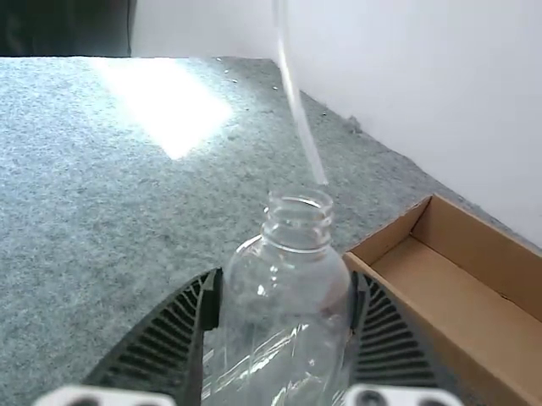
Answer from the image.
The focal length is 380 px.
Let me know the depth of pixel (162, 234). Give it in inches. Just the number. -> 12.1
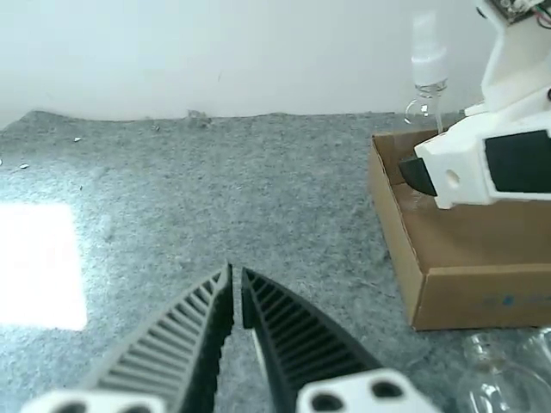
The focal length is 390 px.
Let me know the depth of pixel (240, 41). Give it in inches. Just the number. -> 20.2
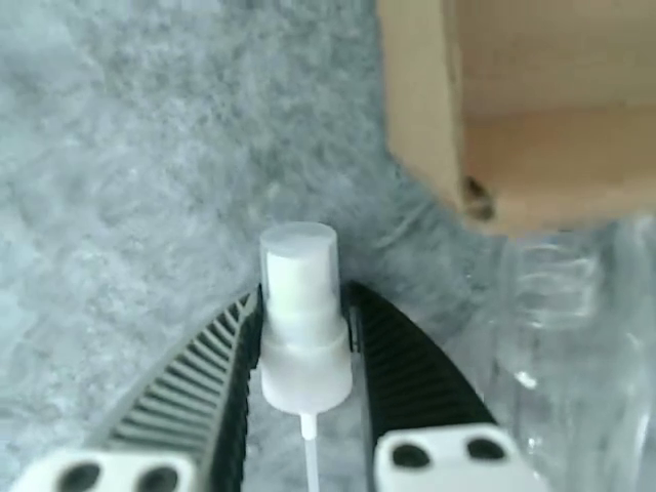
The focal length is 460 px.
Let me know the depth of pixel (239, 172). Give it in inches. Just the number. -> 5.3
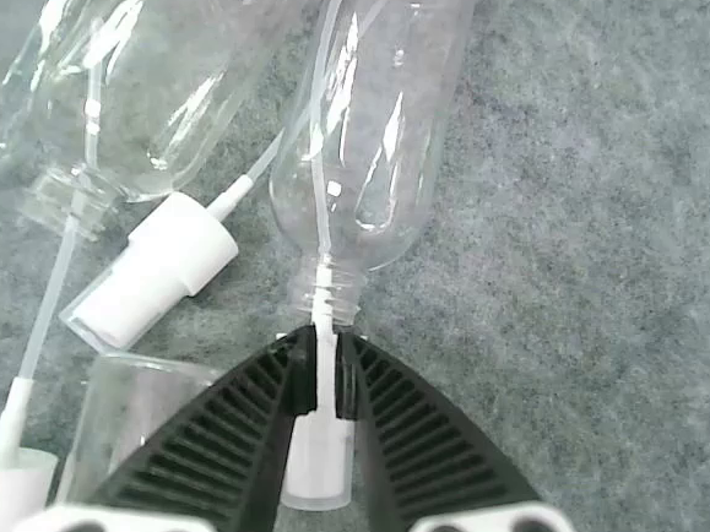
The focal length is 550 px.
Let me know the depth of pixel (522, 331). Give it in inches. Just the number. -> 6.4
